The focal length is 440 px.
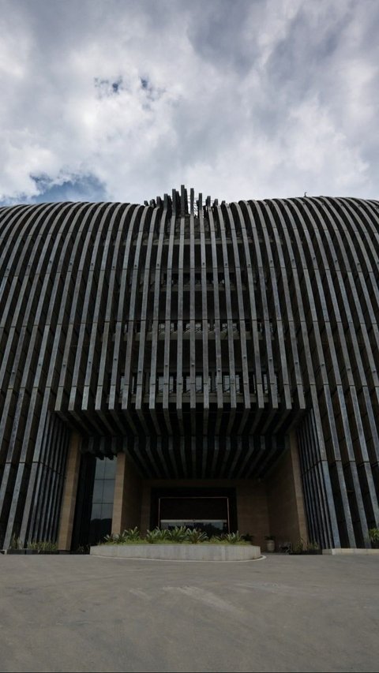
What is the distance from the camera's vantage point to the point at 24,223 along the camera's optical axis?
3009cm

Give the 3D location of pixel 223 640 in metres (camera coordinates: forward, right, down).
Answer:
(5.04, 0.39, 3.51)

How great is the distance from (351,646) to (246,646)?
1.22 meters

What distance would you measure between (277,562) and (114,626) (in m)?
9.62

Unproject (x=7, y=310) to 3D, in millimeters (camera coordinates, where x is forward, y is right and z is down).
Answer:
(25734, -10747, -1539)

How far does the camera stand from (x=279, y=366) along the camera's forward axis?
23.9 metres

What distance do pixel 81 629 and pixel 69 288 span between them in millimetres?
22817

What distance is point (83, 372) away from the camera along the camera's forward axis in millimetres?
24688

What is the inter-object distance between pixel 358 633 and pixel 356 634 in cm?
7

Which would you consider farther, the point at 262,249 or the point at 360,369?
the point at 262,249

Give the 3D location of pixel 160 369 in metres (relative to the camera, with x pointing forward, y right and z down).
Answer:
(26.41, -1.75, 2.01)

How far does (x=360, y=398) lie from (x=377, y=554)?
7.58 m

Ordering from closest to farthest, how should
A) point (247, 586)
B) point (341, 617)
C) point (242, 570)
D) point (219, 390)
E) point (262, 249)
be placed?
point (341, 617), point (247, 586), point (242, 570), point (219, 390), point (262, 249)

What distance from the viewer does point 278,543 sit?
2716 cm

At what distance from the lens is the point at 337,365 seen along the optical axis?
2317 centimetres

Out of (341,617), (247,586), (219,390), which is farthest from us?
(219,390)

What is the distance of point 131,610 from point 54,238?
2616 cm

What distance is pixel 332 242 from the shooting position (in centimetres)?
2778

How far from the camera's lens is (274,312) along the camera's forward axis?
25312 millimetres

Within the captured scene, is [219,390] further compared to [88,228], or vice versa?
[88,228]

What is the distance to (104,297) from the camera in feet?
87.0

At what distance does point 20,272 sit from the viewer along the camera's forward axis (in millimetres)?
27250
